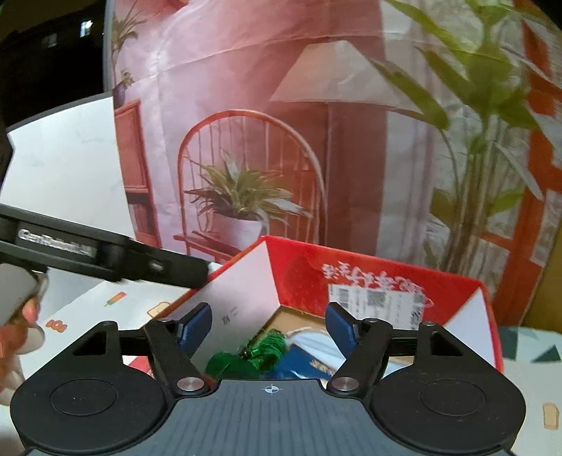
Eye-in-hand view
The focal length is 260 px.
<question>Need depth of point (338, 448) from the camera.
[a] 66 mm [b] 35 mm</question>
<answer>b</answer>
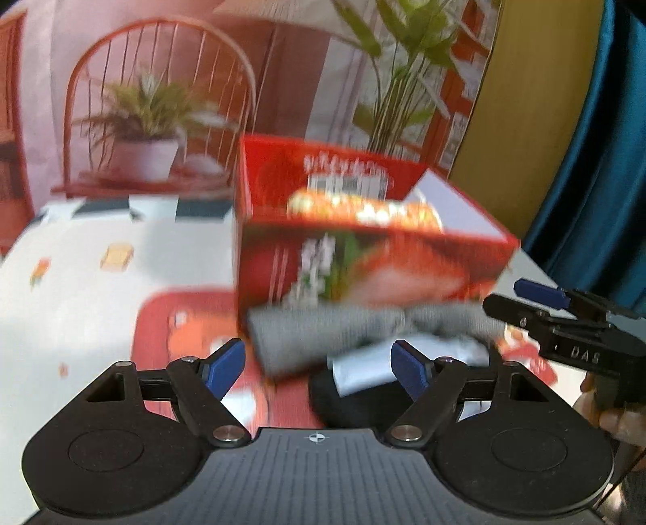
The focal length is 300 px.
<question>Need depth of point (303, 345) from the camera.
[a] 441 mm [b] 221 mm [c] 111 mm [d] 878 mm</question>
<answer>b</answer>
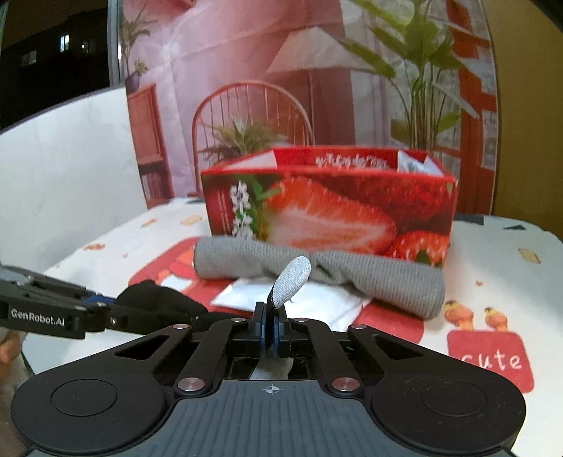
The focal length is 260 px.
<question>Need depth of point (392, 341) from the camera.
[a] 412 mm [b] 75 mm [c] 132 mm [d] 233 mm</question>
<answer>b</answer>
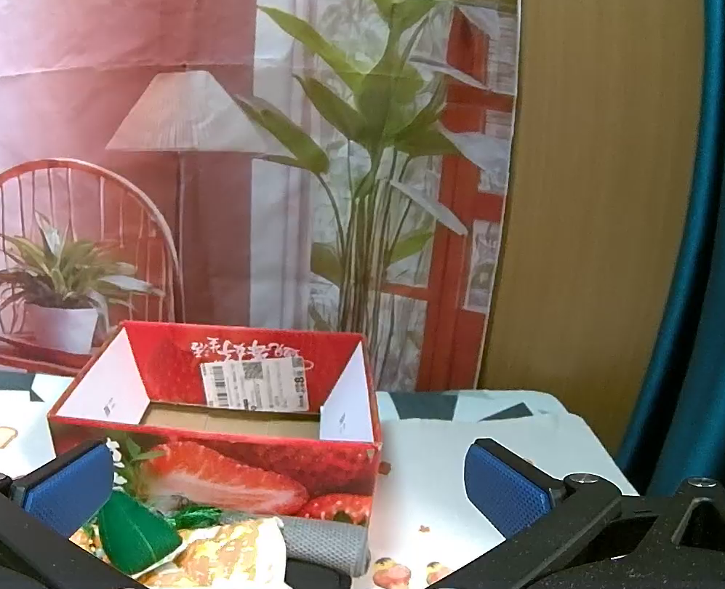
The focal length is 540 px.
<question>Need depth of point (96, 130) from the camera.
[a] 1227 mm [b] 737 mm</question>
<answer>b</answer>
